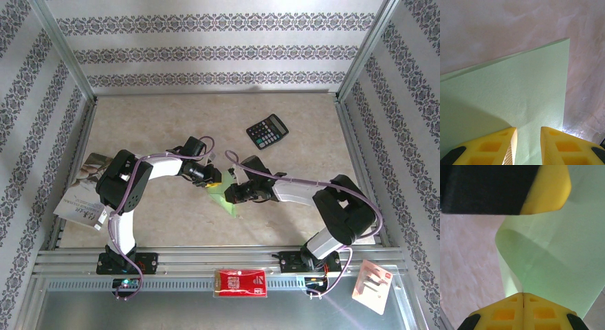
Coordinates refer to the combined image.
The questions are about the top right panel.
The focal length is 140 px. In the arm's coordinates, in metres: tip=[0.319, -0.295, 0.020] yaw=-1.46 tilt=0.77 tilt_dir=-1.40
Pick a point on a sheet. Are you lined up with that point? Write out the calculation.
Sheet: pixel (515, 96)
Spot straight below the gripper: (522, 128)
Error right in the image ≈ -0.006 m
Error up in the image ≈ 0.029 m
Image right, in the arm's axes = (cos(yaw), sin(yaw)) = (cos(-1.46), sin(-1.46)) = (0.111, -0.994)
Image up, in the arm's axes = (-sin(yaw), cos(yaw)) = (0.994, 0.111)
Move = error right * image right + error up * image up = -0.006 * (0.111, -0.994) + 0.029 * (0.994, 0.111) = (0.028, 0.009) m
New position = tip + move = (0.319, -0.295) + (0.028, 0.009) = (0.347, -0.286) m
Length of the move = sqrt(0.028^2 + 0.009^2) = 0.029 m
Lined up (within 0.02 m)? 0.029 >= 0.02, so no
